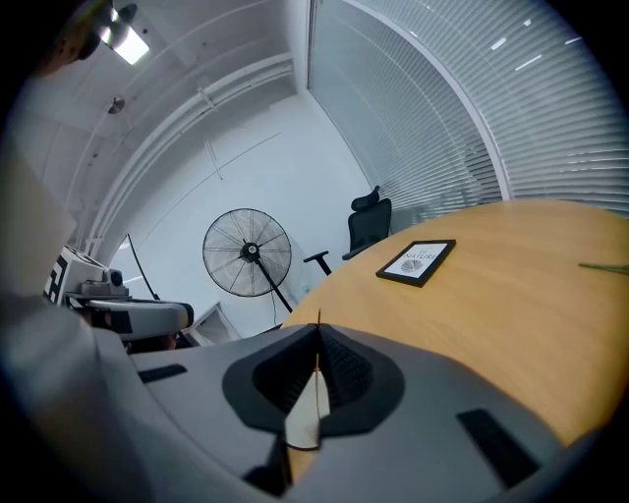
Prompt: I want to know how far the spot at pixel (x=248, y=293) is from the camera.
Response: 117.9 cm.

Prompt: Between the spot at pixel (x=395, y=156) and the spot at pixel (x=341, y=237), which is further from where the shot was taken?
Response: The spot at pixel (x=341, y=237).

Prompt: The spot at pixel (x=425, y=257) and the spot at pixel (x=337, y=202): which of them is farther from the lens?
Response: The spot at pixel (x=337, y=202).

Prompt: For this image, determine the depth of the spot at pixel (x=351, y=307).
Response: 35.2 cm.

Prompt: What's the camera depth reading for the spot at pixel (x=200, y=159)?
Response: 139.9 cm.

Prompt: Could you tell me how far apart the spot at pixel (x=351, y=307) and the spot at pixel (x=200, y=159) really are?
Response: 226.2 cm.

